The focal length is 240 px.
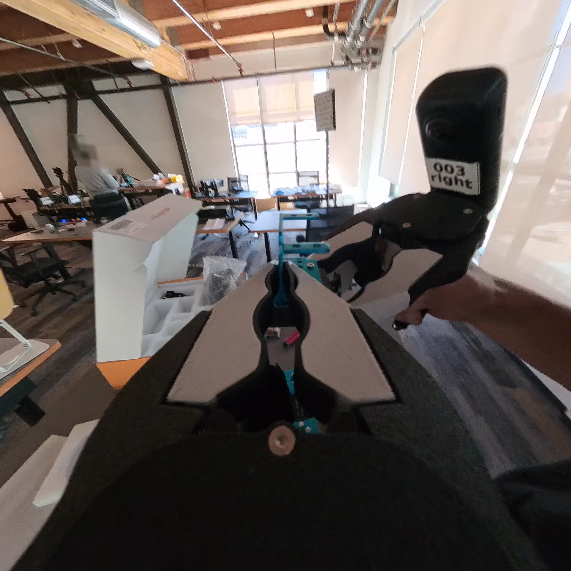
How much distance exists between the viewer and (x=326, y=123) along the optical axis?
7.606 ft

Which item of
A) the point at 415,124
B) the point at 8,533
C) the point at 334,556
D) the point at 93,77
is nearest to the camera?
the point at 334,556

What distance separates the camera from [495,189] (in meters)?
0.180

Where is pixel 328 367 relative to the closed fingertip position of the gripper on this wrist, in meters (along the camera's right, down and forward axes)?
(0.013, 0.039, -0.081)

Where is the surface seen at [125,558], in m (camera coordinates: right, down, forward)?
(-0.025, 0.043, 0.037)

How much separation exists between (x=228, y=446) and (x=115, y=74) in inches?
287.42

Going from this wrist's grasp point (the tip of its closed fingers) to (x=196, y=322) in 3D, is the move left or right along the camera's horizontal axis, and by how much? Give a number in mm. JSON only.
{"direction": "left", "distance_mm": 33}

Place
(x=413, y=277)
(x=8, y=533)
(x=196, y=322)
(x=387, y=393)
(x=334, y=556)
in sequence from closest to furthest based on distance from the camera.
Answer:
(x=334, y=556) < (x=387, y=393) < (x=196, y=322) < (x=413, y=277) < (x=8, y=533)

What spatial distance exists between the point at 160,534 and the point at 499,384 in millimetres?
2194

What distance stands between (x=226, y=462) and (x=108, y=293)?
0.457 m

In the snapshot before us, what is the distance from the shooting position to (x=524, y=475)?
342 millimetres

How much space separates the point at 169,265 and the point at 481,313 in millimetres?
747

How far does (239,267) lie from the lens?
2.395ft

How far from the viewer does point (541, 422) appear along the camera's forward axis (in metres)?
1.358

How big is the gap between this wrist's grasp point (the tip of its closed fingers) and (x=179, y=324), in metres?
0.527

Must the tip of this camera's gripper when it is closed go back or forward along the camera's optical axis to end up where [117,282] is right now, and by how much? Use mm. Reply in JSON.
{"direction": "forward", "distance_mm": 240}

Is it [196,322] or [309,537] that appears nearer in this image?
[309,537]

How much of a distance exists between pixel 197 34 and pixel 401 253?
19.978 ft

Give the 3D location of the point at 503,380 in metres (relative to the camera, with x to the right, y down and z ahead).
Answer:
(1.468, 0.638, 1.614)

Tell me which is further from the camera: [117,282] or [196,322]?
[117,282]

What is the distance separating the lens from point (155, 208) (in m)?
0.503

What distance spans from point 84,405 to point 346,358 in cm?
64.4

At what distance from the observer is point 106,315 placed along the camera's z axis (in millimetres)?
425

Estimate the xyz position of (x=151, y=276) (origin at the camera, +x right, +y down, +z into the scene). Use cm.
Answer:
(-37.8, -2.5, 67.4)

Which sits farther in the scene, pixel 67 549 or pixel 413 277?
pixel 413 277

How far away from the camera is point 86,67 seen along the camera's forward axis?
4821 mm

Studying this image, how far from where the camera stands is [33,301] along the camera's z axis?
2.986 m
